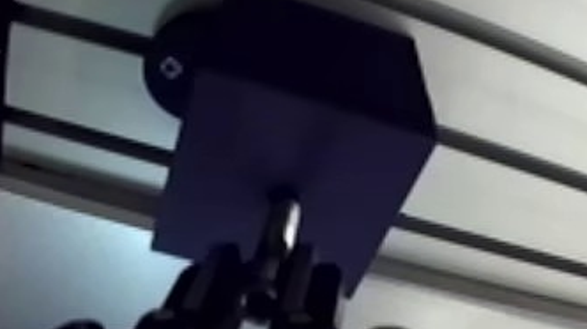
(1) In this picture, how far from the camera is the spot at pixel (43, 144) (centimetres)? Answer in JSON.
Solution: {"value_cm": 29.1}
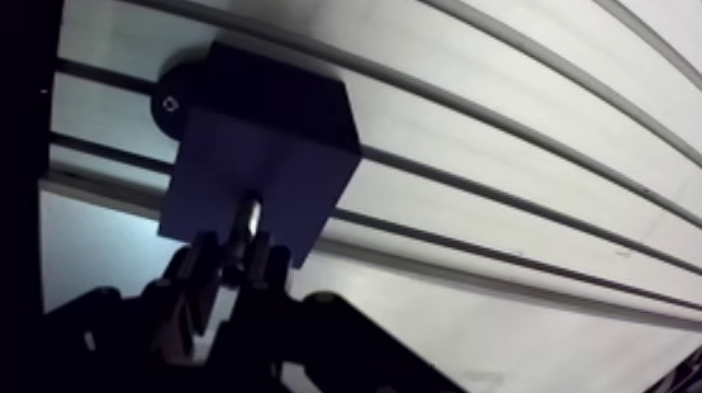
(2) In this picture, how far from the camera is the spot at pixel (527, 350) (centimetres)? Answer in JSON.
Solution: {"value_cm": 44.7}
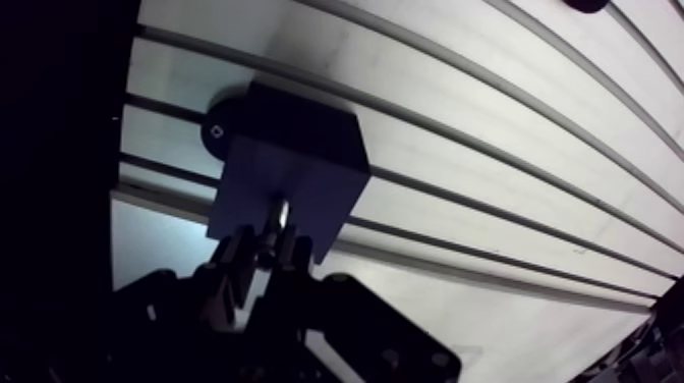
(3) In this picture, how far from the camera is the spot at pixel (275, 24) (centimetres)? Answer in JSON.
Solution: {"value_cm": 21.4}
